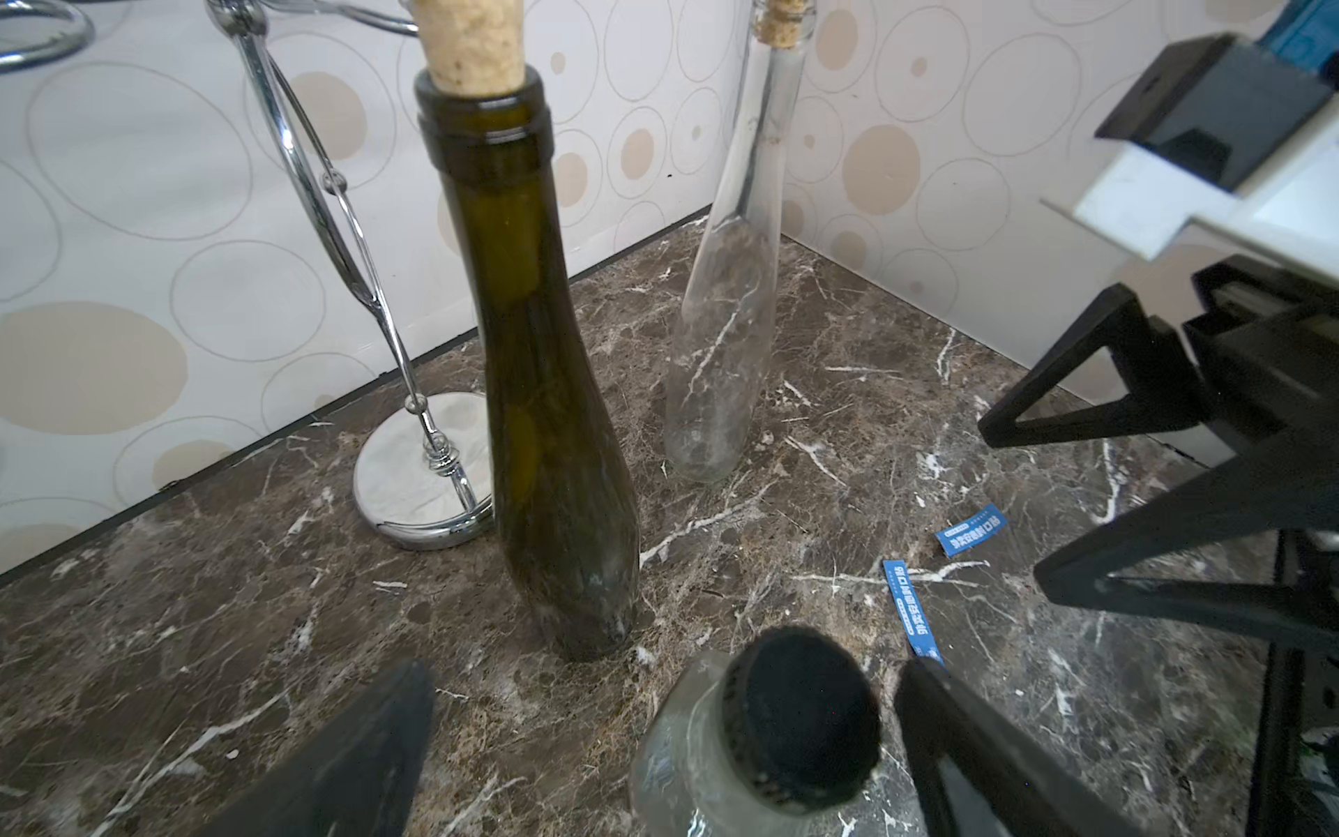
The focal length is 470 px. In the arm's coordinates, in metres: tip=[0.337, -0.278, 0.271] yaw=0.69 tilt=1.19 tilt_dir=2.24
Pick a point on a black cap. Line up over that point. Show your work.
Black cap: pixel (800, 714)
Where the gripper would land: (642, 798)
Error right in the picture ≈ 0.025 m
Error up in the picture ≈ -0.008 m (measured parallel to the ground, though from here the point appears above the landing spot)
Picture right, in the arm's axes = (cos(yaw), sin(yaw)) = (cos(0.69), sin(0.69)) = (0.771, 0.637)
Picture up, in the arm's axes = (-sin(yaw), cos(yaw)) = (-0.637, 0.771)
Move = error right × picture right + error up × picture up = 0.025 × (0.771, 0.637) + (-0.008) × (-0.637, 0.771) = (0.024, 0.010) m
Target = tip + move = (0.337, -0.278) + (0.024, 0.010) = (0.361, -0.268) m
Length of the move = √(0.024² + 0.010²) = 0.026 m
Lined up before moving (within 0.02 m)? 0.026 ≥ 0.02, so no
